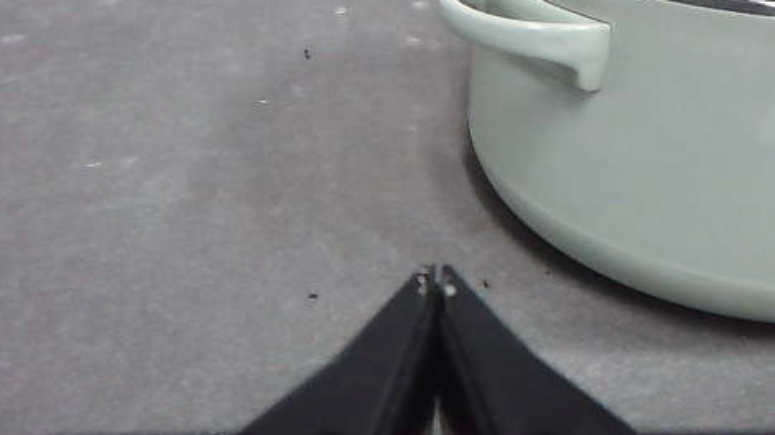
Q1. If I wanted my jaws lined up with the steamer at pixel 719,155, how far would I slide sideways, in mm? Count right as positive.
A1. 91

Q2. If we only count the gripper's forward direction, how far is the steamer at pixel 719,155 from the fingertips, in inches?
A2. 4.3

